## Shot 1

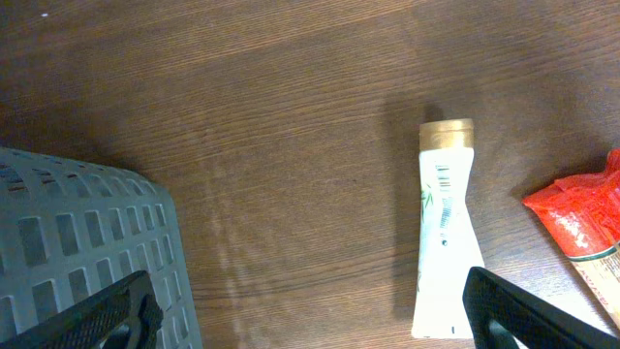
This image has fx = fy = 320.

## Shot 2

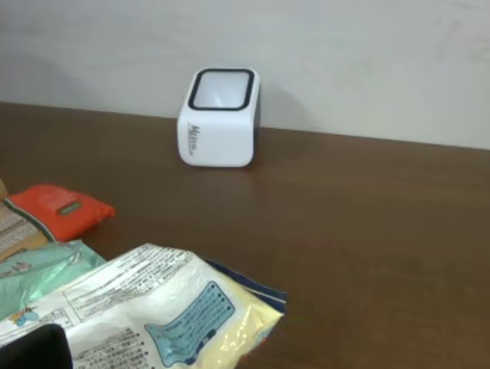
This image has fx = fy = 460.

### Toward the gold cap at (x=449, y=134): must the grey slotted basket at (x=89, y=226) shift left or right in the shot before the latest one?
Right

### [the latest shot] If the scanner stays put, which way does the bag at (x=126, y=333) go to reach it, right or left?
Right

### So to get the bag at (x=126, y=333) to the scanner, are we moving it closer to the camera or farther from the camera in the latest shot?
Farther

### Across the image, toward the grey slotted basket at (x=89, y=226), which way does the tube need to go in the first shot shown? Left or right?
Left

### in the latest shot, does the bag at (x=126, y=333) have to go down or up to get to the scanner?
Up

